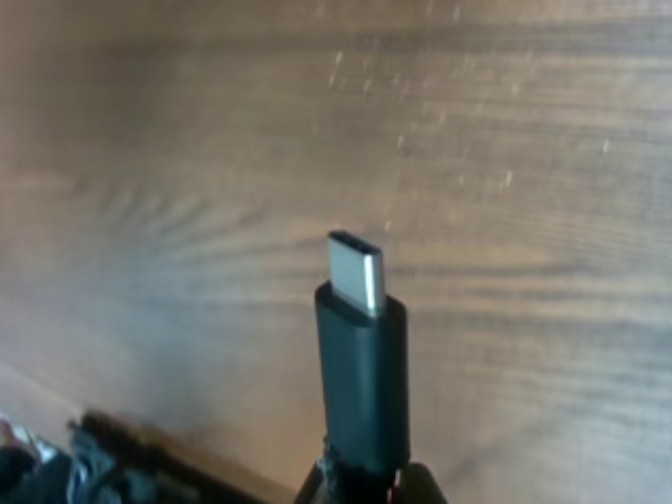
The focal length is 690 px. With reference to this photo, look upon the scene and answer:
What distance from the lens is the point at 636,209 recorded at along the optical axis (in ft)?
0.801

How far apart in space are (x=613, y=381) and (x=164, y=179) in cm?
28.2

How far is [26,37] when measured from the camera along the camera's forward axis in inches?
18.94

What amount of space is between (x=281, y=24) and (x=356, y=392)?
10.91 inches

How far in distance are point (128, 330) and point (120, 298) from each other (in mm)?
24

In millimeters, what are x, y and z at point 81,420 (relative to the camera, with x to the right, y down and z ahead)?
(-209, 139, 592)

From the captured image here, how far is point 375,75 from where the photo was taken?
0.302m

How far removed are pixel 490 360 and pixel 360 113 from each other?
0.126 metres

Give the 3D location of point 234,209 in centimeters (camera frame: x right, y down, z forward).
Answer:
(-5.5, -2.4, 39.2)

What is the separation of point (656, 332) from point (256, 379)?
0.808ft

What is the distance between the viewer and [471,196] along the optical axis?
0.947 feet

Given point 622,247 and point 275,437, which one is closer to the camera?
point 622,247

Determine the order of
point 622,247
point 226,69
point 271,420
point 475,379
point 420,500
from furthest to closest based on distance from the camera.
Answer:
point 271,420 → point 226,69 → point 475,379 → point 622,247 → point 420,500

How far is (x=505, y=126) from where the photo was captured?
0.883 feet

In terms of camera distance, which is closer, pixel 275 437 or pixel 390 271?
pixel 390 271

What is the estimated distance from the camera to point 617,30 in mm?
230

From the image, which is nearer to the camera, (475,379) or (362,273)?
(362,273)

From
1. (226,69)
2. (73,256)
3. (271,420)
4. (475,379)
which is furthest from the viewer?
(73,256)

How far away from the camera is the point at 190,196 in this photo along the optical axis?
414mm

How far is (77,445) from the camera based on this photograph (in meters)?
0.571

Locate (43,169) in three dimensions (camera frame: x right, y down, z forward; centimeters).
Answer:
(-21.1, -6.1, 51.9)

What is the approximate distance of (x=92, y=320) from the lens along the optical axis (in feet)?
1.770

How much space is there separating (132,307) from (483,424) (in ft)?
0.902
